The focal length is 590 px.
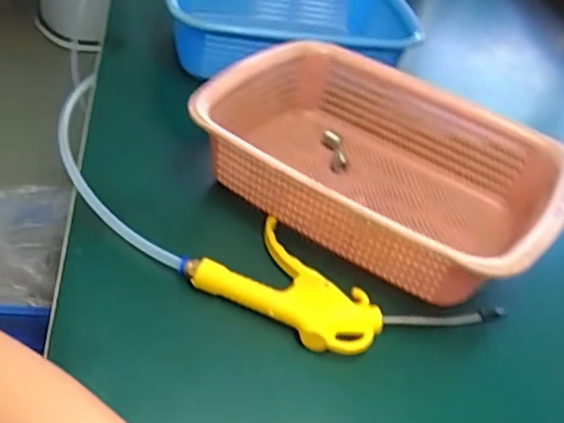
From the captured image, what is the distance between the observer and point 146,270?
45.2cm

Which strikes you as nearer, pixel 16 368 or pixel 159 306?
pixel 16 368

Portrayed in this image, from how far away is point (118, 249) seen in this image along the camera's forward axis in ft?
1.510

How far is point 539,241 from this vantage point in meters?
0.426

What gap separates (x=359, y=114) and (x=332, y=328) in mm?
287

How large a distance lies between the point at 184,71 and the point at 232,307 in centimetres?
36.5

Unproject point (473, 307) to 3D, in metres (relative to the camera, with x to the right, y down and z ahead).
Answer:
(0.144, 0.074, 0.462)

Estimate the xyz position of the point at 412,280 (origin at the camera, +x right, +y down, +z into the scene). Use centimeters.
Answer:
(9.6, 5.2, 44.9)

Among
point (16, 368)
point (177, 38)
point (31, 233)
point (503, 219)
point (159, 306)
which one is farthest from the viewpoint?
point (31, 233)

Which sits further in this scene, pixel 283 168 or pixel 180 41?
pixel 180 41

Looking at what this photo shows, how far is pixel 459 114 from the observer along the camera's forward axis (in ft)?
1.937

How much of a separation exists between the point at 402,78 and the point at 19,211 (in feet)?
3.075

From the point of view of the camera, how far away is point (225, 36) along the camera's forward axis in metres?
0.653

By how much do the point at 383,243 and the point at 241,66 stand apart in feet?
0.714

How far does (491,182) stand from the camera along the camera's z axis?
0.581 meters

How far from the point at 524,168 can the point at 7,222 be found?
1.050 meters

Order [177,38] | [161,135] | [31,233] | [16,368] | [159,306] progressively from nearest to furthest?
[16,368] < [159,306] < [177,38] < [161,135] < [31,233]

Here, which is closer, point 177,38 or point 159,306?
point 159,306

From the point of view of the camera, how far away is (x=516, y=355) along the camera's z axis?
44.6 cm

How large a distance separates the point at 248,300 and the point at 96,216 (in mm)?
154

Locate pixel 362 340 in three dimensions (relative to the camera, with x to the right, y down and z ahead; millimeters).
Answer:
(56, 91, 418)

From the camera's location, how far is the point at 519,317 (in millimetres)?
470

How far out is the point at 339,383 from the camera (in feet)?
1.348
